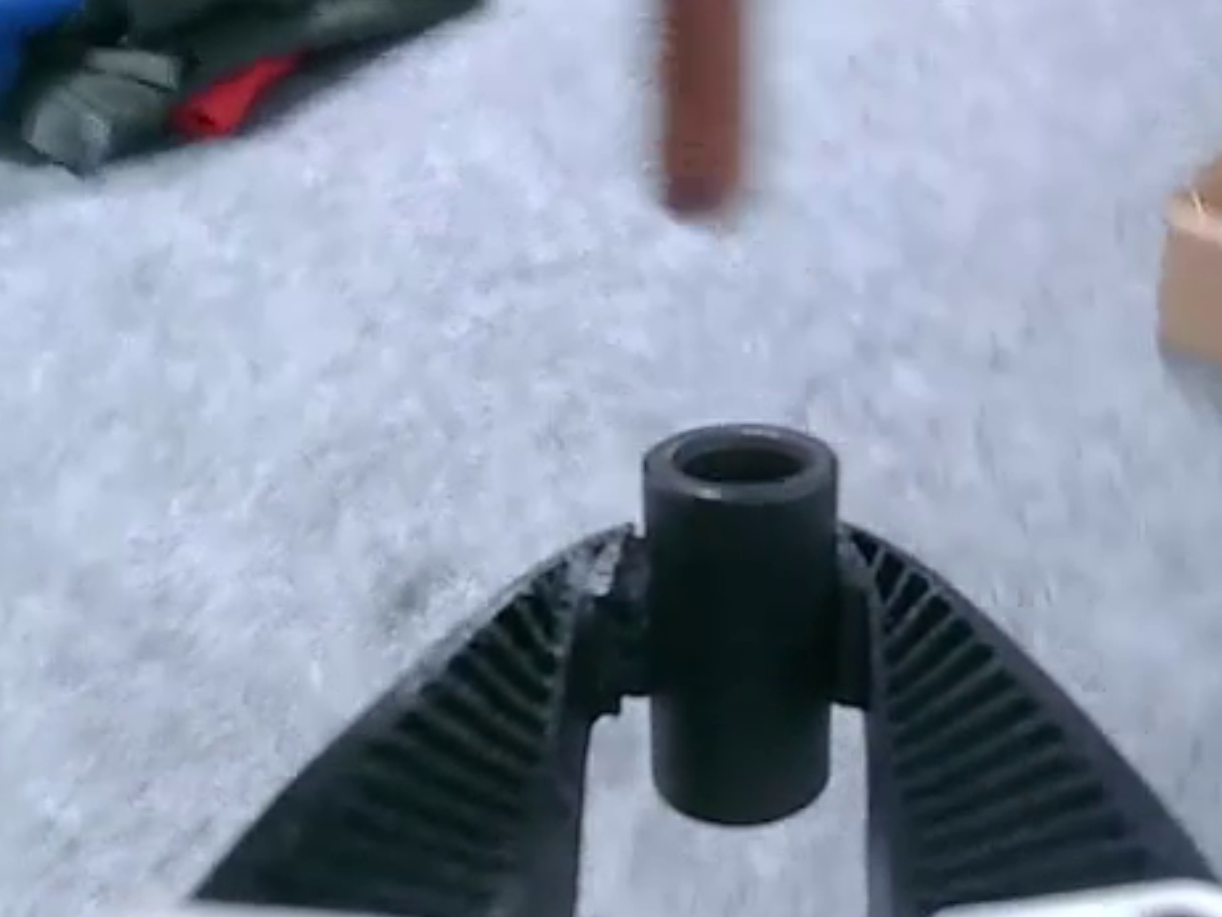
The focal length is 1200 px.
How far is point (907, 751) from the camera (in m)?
0.093
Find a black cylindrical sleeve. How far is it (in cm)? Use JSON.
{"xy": [740, 674], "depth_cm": 11.2}
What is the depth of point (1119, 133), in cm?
38.3
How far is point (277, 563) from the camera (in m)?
0.289
